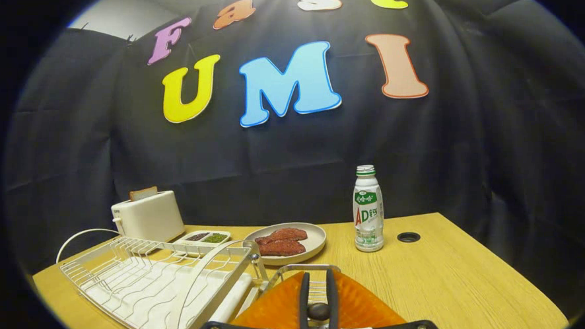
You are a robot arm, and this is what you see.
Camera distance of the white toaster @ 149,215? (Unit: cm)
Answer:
~50.3 centimeters.
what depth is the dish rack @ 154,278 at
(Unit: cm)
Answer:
~31.2 centimeters.
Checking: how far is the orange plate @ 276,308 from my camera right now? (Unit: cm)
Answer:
~8.4 centimeters.
